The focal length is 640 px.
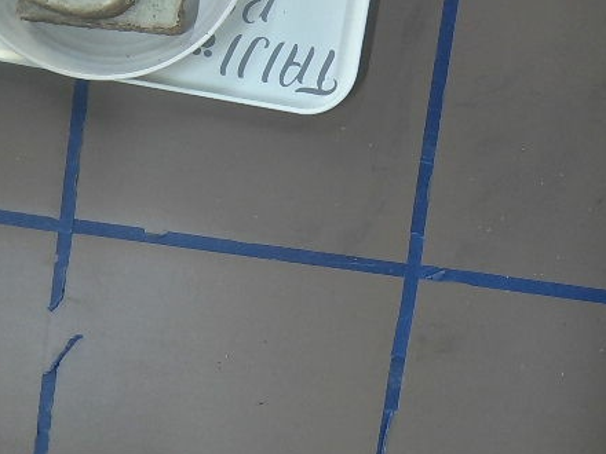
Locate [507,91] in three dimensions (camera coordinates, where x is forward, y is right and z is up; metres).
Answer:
(0.440, 0.141, 0.093)

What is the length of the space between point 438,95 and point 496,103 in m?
0.040

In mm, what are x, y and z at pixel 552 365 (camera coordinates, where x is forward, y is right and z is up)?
(447, 178, -99)

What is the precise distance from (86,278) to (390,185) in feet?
0.725

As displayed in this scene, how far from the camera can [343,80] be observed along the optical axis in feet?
1.441

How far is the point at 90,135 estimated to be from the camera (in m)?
0.449

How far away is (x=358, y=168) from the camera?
44.5 centimetres

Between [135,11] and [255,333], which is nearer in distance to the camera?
[135,11]

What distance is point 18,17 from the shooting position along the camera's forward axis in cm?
43.5

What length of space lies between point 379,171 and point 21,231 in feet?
0.823

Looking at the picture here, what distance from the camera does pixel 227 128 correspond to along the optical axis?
0.447 m

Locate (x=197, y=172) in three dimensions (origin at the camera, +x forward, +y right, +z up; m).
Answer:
(0.448, -0.073, 0.037)

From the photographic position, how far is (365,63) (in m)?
0.442

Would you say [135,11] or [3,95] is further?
[3,95]

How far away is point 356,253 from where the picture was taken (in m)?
0.448

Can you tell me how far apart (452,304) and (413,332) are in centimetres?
3.3

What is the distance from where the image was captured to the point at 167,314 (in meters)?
0.450

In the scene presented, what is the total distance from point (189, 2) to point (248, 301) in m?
0.205

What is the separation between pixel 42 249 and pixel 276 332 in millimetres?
172

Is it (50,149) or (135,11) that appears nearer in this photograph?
(135,11)

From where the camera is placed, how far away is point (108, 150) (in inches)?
17.67
